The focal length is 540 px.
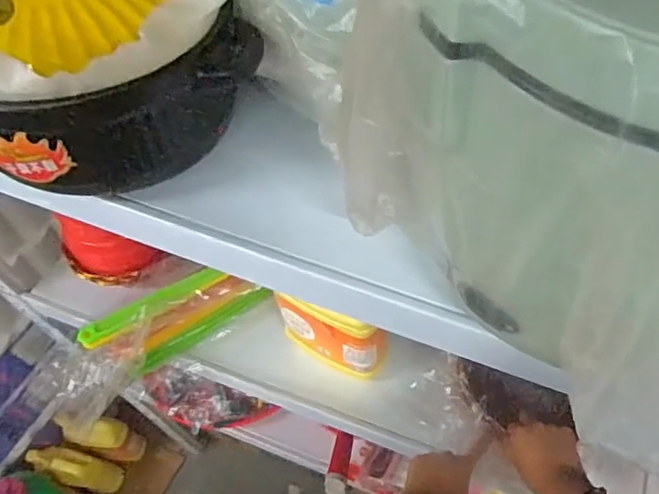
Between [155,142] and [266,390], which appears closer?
[155,142]

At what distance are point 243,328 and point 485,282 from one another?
1.763 feet

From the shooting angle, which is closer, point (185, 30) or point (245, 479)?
point (185, 30)

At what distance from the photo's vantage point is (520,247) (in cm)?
25.3

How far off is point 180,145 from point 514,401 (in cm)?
43.3

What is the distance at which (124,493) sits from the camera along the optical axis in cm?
141.0

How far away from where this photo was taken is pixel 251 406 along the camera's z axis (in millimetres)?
1067

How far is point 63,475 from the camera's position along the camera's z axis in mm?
1295

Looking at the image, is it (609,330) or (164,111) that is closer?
(609,330)

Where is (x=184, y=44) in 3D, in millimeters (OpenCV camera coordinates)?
(-94, -134, 403)

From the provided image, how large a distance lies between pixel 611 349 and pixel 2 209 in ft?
3.86

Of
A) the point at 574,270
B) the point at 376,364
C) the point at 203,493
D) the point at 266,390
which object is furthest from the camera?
the point at 203,493

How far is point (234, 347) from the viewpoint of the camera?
0.78 m

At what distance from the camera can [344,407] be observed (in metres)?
0.71

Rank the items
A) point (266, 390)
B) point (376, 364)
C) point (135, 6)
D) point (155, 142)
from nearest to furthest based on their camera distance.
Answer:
1. point (135, 6)
2. point (155, 142)
3. point (376, 364)
4. point (266, 390)

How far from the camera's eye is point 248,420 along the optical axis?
3.505 ft

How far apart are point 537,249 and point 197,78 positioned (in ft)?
0.98

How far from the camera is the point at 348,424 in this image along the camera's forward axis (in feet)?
2.36

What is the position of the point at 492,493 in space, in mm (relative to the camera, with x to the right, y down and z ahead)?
(295, 450, 905)

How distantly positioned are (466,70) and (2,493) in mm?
1339

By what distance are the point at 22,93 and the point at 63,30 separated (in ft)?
0.18

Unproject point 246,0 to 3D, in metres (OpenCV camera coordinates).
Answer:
(-0.055, -0.176, 0.426)

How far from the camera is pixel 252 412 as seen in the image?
1069 mm
